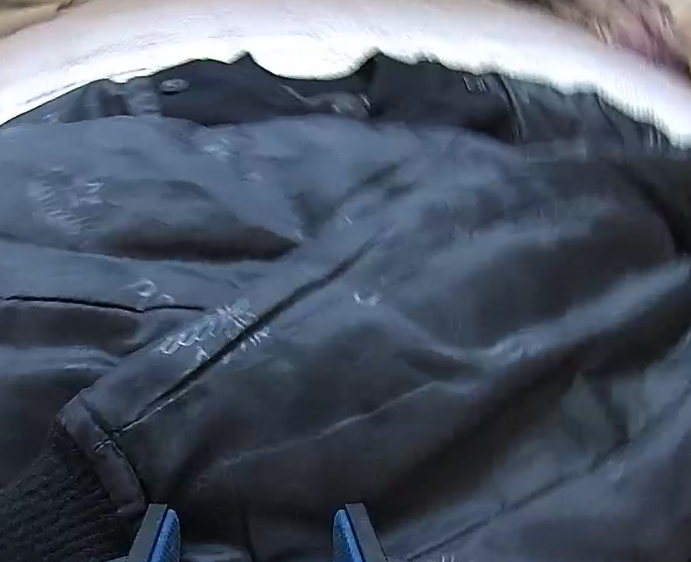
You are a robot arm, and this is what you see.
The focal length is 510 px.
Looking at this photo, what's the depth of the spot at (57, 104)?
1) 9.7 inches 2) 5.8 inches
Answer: 1) 9.7 inches
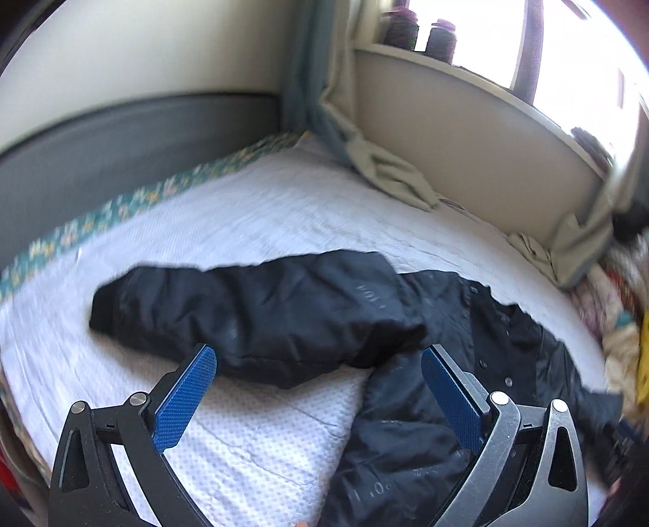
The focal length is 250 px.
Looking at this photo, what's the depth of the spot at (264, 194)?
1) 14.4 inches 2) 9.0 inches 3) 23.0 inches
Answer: 3) 23.0 inches
